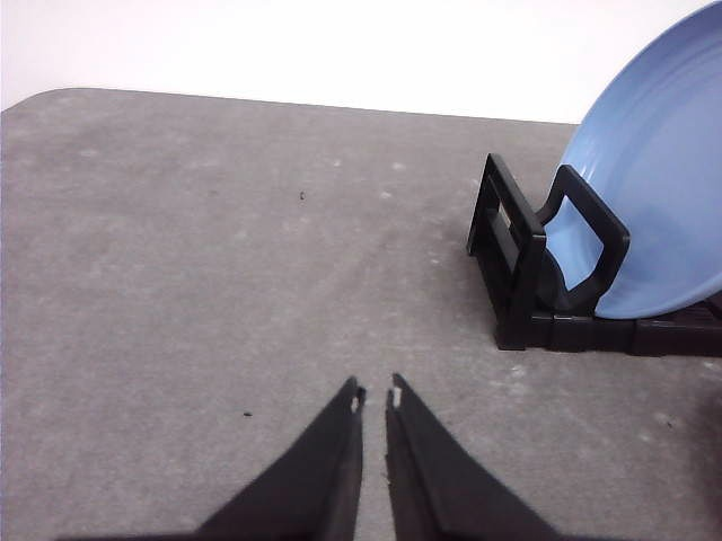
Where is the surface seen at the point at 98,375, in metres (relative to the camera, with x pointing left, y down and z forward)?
(0.143, 0.055, 0.266)

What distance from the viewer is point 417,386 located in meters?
0.28

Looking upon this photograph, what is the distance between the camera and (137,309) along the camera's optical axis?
31.3cm

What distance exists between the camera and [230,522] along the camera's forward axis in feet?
0.23

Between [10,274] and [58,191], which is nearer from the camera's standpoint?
[10,274]

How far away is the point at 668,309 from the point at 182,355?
25.8cm

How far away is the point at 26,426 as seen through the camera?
23.7 centimetres

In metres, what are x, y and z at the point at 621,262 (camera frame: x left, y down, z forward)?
(-0.137, -0.004, 0.288)

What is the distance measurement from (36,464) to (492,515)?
22.6cm

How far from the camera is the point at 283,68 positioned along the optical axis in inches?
26.68

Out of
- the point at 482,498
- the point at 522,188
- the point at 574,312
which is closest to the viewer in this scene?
the point at 482,498

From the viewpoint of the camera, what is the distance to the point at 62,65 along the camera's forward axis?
67.3cm

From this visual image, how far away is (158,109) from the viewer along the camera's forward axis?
630 mm

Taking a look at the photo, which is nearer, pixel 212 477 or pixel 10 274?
pixel 212 477

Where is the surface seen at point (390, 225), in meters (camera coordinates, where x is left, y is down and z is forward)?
(-0.013, -0.037, 0.430)

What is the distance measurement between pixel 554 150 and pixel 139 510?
57.7cm

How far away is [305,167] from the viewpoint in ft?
1.70

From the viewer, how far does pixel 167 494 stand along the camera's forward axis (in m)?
0.22

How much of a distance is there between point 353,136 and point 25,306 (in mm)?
395

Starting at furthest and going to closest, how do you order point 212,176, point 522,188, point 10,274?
point 522,188, point 212,176, point 10,274

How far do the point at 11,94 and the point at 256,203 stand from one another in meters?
0.50

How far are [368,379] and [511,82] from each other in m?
0.55

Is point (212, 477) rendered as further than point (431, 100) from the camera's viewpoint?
No
